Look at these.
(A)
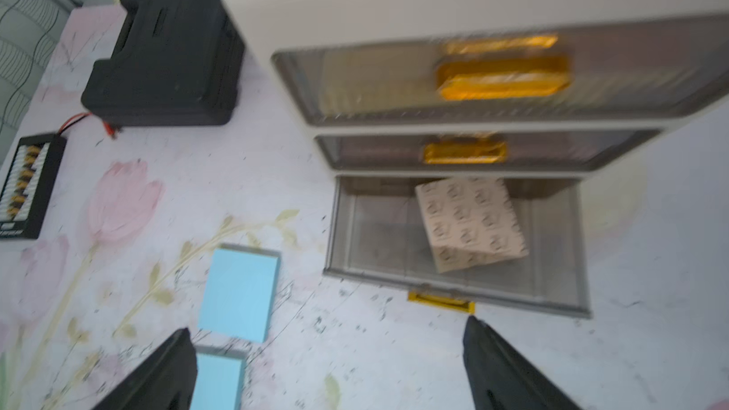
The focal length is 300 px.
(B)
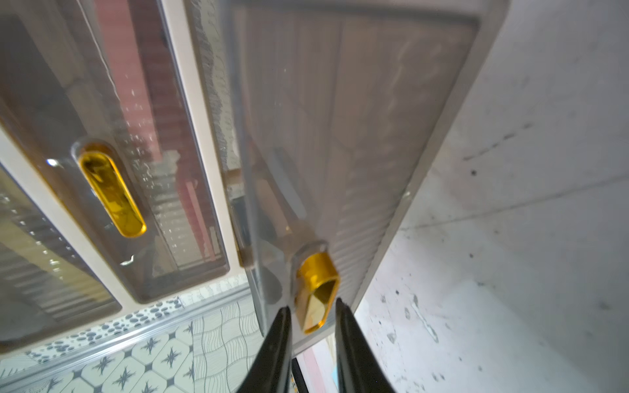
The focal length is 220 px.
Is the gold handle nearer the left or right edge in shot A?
right

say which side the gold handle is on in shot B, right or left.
left

